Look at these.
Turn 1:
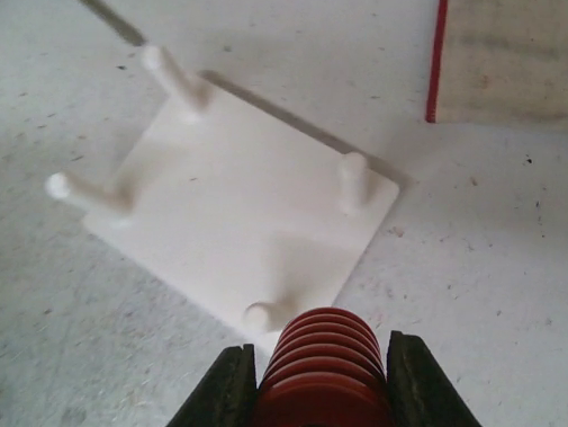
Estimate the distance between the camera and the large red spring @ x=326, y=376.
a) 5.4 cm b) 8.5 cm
b
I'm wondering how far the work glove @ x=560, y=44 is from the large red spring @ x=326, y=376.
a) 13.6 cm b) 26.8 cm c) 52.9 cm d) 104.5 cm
b
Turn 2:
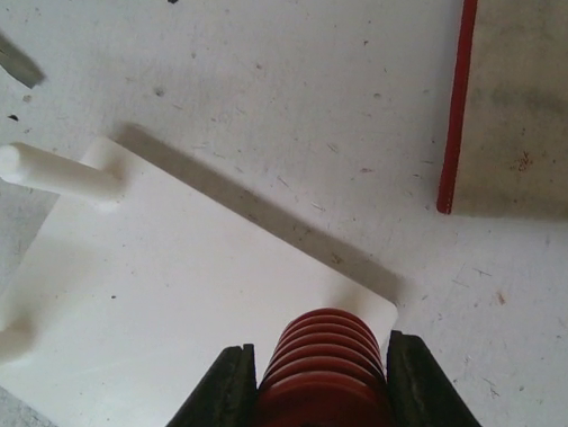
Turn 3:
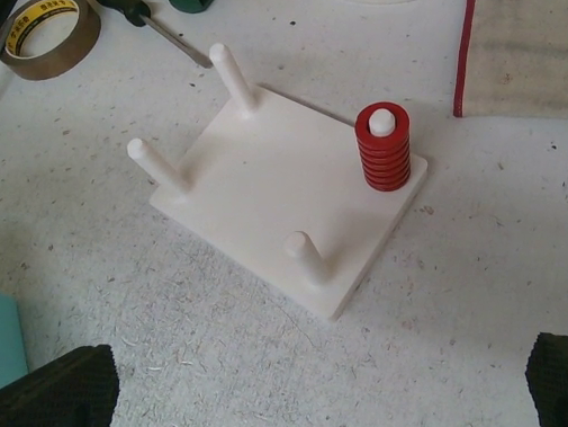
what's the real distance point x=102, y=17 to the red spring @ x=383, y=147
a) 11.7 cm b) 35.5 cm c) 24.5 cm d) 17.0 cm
b
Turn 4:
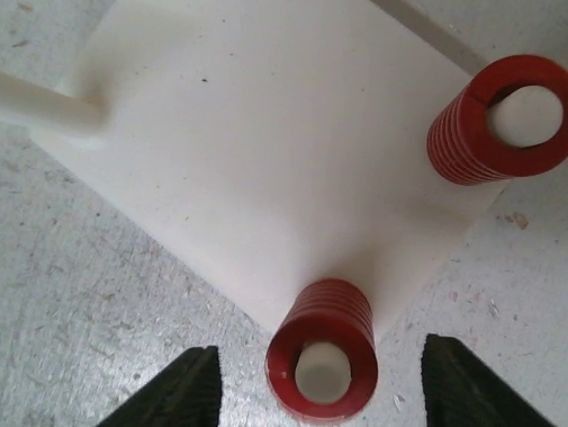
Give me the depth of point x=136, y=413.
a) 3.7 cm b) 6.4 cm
b
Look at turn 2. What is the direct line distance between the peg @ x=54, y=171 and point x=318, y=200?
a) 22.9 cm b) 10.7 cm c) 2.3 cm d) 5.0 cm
b
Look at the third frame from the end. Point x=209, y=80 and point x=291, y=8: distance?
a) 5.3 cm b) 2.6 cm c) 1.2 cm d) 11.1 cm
a
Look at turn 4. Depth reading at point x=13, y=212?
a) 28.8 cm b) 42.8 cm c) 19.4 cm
c
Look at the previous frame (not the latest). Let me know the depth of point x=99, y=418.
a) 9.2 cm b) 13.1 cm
a
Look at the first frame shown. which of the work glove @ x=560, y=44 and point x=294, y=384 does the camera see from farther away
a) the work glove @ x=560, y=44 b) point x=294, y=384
a
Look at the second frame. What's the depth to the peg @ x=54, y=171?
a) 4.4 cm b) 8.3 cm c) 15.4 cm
c
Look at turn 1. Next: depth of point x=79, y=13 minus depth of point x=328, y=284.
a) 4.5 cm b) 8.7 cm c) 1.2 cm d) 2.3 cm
b
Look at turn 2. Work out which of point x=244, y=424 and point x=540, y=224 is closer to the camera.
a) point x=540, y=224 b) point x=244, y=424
b
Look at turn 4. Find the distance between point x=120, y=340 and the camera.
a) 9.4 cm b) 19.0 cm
b
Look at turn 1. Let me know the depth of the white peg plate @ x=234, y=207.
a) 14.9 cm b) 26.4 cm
b
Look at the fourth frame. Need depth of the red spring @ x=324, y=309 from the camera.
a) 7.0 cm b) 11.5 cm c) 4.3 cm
b
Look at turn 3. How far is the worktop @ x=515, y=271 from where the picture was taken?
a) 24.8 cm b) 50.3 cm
a
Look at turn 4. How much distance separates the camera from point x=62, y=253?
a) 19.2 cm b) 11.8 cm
a
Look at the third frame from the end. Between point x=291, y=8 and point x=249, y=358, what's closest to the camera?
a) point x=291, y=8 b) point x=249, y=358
b
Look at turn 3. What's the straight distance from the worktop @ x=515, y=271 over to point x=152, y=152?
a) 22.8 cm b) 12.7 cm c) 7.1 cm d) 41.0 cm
a
